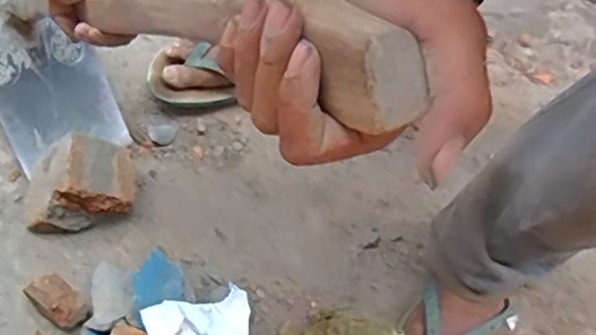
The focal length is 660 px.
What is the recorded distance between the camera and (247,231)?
0.906m

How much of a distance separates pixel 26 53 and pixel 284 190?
409mm

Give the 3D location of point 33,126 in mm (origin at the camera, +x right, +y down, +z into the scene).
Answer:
(-363, -59, 861)

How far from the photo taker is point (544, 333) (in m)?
0.930

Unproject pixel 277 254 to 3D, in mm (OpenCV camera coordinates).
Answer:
(-31, 118, 907)

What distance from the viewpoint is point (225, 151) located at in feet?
3.173

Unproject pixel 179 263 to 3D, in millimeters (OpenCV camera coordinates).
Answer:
(-151, 122, 822)

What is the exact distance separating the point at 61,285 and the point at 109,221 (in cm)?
12.3

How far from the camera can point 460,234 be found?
846mm

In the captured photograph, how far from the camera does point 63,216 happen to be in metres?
0.810

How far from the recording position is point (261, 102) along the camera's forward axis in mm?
305

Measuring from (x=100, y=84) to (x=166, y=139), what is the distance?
12.6cm

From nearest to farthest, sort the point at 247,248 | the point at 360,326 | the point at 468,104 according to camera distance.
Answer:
the point at 468,104, the point at 360,326, the point at 247,248

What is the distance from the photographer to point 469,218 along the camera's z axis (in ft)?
2.757

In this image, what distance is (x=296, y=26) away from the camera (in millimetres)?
286

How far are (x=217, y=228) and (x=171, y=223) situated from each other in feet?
0.207

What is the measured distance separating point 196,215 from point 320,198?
0.184 m

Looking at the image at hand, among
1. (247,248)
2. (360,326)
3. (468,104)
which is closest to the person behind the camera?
(468,104)

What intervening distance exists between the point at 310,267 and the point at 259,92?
0.631 meters

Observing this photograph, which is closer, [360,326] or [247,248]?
[360,326]

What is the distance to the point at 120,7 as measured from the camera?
46.3 centimetres
